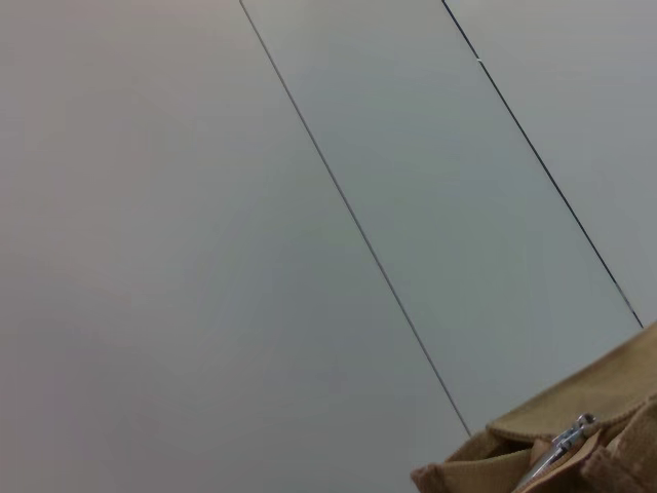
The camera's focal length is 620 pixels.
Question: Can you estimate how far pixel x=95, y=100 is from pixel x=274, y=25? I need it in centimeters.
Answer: about 27.6 cm

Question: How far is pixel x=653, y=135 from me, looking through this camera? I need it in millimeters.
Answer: about 853 mm

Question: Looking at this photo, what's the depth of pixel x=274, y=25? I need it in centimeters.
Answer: about 75.7 cm

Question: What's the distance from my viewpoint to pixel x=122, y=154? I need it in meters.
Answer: about 0.557 m

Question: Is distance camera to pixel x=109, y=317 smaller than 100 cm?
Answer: yes

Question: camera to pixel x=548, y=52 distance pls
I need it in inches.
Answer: about 36.4 in

